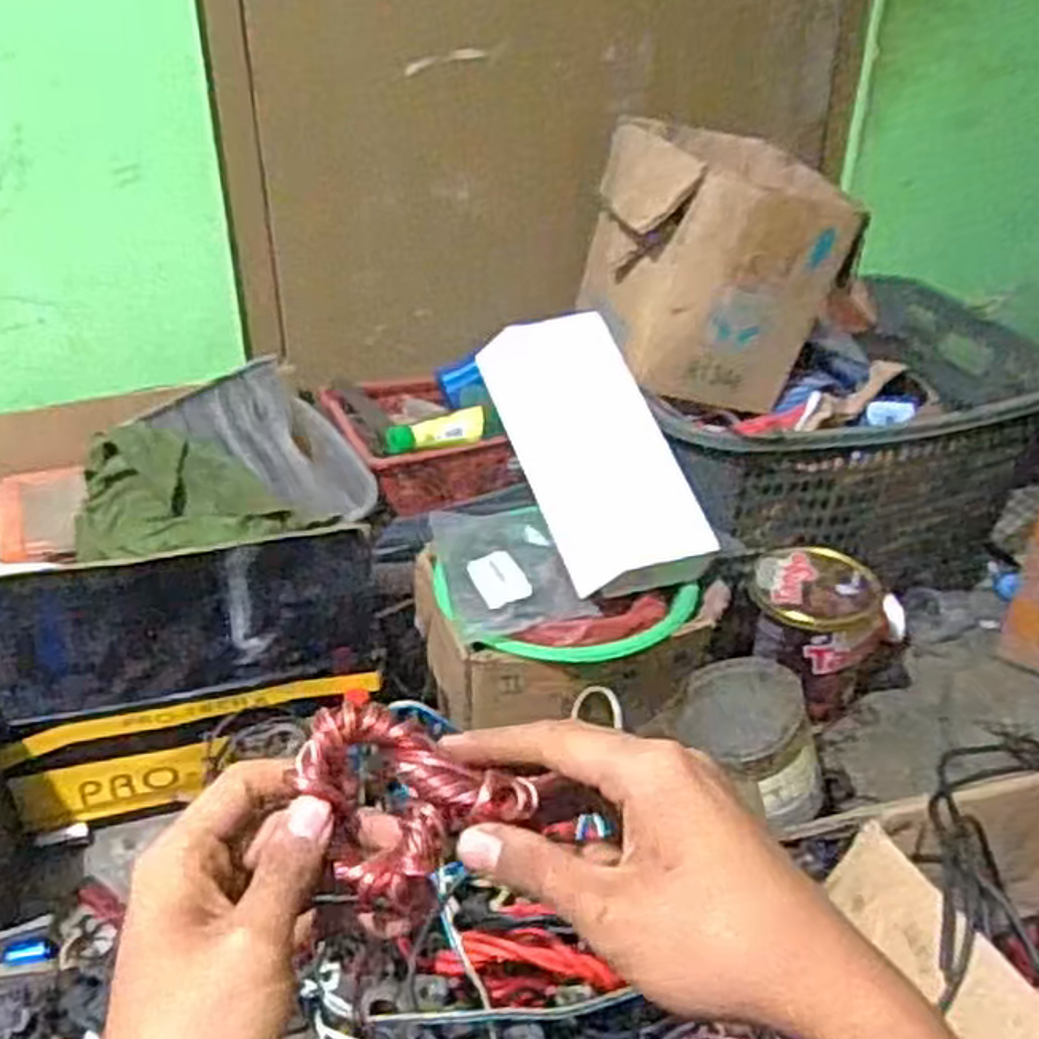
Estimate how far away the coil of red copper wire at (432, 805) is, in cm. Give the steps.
Edges: (313, 720), (448, 861)
True span: about 7.3 cm
Apparent span = sqrt((448 - 313)^2 + (861 - 720)^2) = 195 px
Focal length: about 1070 px
Depth = focal length * true span / apparent span = 1070 * 7.3 / 195 = 40.1 cm
